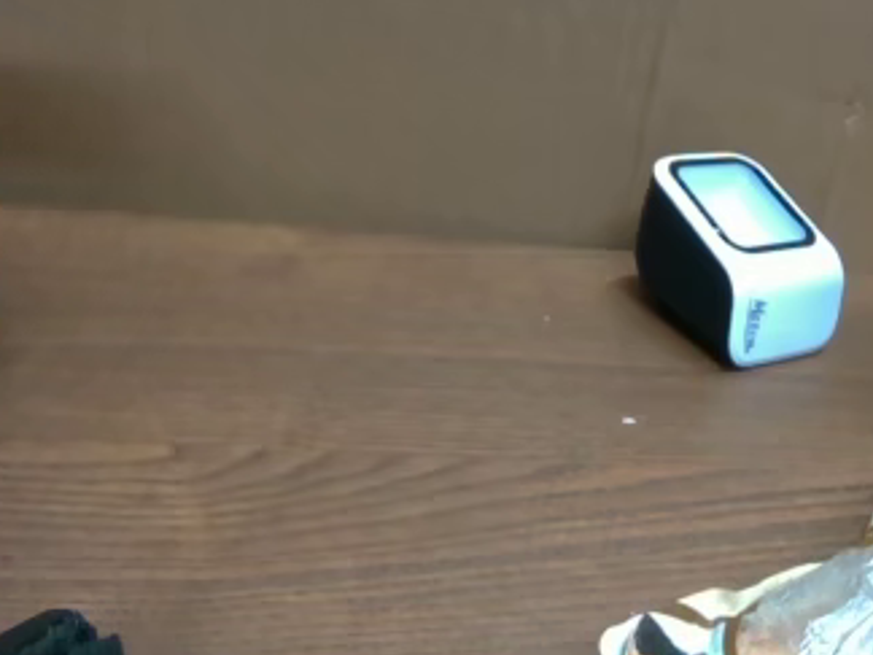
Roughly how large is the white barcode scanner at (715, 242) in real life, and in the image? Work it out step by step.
True span ~ 14.5 cm
Edge pixels: (653, 171), (812, 351)
Span in the image = sqrt((812 - 653)**2 + (351 - 171)**2) = 240 px
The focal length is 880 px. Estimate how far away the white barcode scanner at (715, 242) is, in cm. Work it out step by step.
Depth = focal length * true span / span in the image = 880 * 14.5 / 240 = 53.2 cm
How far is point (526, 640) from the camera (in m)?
0.32
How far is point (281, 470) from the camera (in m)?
0.38
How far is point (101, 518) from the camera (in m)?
0.34
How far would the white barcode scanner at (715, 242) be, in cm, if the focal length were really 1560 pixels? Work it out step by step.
Depth = focal length * true span / span in the image = 1560 * 14.5 / 240 = 94.2 cm
